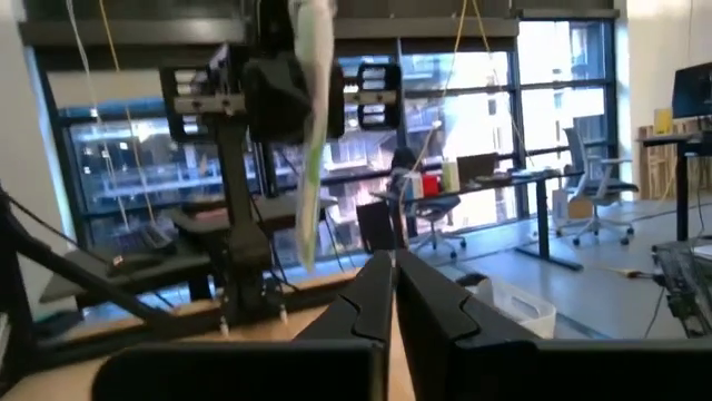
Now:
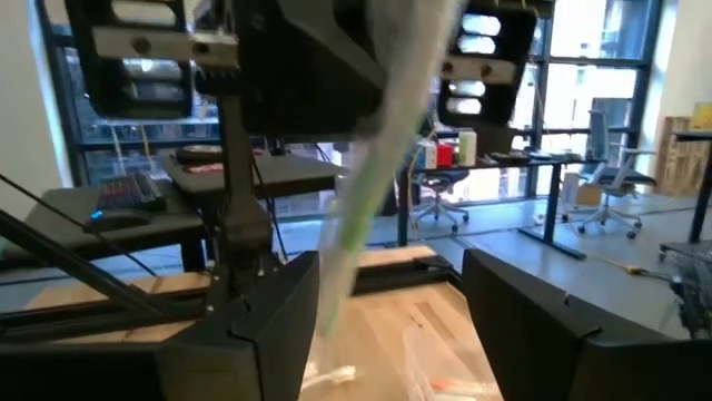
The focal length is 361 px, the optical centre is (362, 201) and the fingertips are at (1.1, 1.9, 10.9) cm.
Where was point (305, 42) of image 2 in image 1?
[278, 95]
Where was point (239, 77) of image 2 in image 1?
[244, 116]
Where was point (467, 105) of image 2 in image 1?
[376, 119]
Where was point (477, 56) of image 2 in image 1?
[375, 90]
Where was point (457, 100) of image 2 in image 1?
[369, 117]
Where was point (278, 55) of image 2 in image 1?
[263, 101]
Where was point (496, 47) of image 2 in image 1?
[386, 84]
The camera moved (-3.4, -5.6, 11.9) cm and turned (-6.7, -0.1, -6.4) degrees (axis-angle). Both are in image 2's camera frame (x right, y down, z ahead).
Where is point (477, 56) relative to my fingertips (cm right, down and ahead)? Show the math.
Same point in image 1: (375, 90)
Lens distortion: small
Without the rotation = (375, 90) rotated by (6.7, 0.1, 6.4) degrees = (391, 44)
Disparity in x = 391 - 477 = -86 px
Pixels from centre = 391 - 362 = 29 px
Depth = (focal length · move right - pixels from centre · move ahead) / disparity = (361 · (-3.4) - 29 · 11.9) / (-86) = (-1227.4 - 345.1) / (-86) = -1572.5 / (-86) = 18.3 cm
Right of the camera = (x - centre x) · depth / focal length = (477 - 362) · 18.3 / 361 = 5.8 cm
Down from the camera = (y - centre y) · depth / focal length = (56 - 201) · 18.3 / 361 = -7.4 cm
From the fingertips = (right, down, depth) - fingertips = (5.8, -7.4, 18.3) - (1.1, 1.9, 10.9) = (4.7, -9.3, 7.4) cm
Between the fingers? no
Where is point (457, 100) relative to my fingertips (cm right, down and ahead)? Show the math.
Same point in image 1: (369, 117)
Lens distortion: small
Without the rotation = (369, 117) rotated by (6.7, 0.1, 6.4) degrees = (382, 73)
Disparity in x = 382 - 457 = -75 px
Pixels from centre = 382 - 362 = 20 px
Depth = (focal length · move right - pixels from centre · move ahead) / disparity = (361 · (-3.4) - 20 · 11.9) / (-75) = (-1227.4 - 238) / (-75) = -1465.4 / (-75) = 19.5 cm
Right of the camera = (x - centre x) · depth / focal length = (457 - 362) · 19.5 / 361 = 5.1 cm
Down from the camera = (y - centre y) · depth / focal length = (100 - 201) · 19.5 / 361 = -5.5 cm
From the fingertips = (right, down, depth) - fingertips = (5.1, -5.5, 19.5) - (1.1, 1.9, 10.9) = (4.0, -7.4, 8.6) cm
Between the fingers? no
